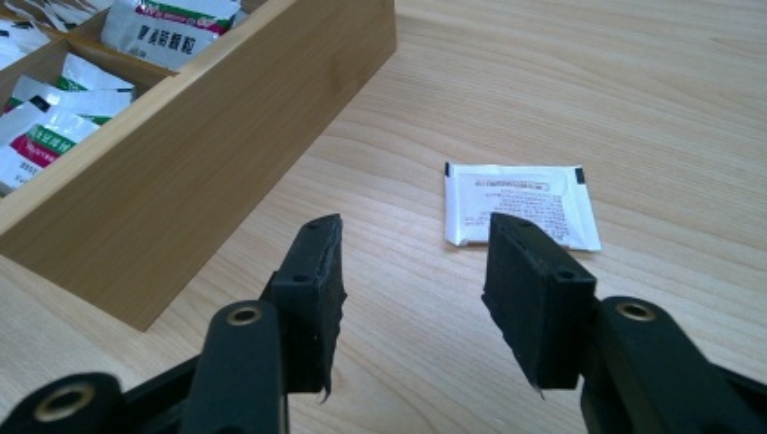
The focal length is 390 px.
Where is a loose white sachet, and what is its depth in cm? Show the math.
Pixel: (520, 205)
Edge pixels: (445, 203), (591, 209)
Apparent span = sqrt((591 - 445)^2 + (209 - 203)^2) = 146 px
Physical span ≈ 6.8 cm
Distance from the camera = focal length * physical span / apparent span = 390 * 6.8 / 146 = 18.2 cm
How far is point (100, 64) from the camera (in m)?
0.17
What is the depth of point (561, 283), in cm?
6.9
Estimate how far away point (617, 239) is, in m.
0.18
